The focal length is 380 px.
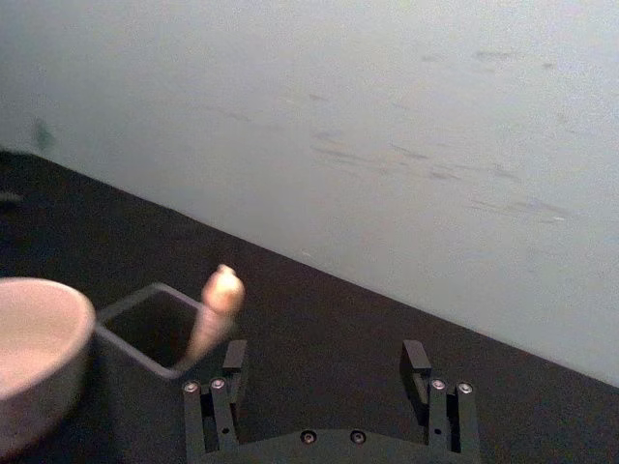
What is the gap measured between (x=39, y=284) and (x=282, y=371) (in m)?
0.221

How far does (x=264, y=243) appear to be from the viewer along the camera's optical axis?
22.12 inches

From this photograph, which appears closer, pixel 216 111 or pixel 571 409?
pixel 571 409

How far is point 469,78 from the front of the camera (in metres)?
0.361

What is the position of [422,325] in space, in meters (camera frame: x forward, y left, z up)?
(0.430, -0.130, -0.105)

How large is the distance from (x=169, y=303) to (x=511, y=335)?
37.4 centimetres

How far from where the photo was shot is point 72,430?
0.268 metres

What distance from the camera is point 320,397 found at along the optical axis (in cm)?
33.4

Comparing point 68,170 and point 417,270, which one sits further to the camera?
point 68,170

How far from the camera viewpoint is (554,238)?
37.1cm

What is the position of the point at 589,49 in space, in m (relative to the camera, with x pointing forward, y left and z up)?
(0.312, -0.233, 0.151)

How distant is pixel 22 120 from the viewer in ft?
2.526

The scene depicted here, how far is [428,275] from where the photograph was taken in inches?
17.76

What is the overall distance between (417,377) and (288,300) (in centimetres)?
31.1

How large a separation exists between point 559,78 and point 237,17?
13.97 inches

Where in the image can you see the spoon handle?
(215,313)

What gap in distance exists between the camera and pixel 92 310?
1.297 ft

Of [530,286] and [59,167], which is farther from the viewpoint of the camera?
[59,167]
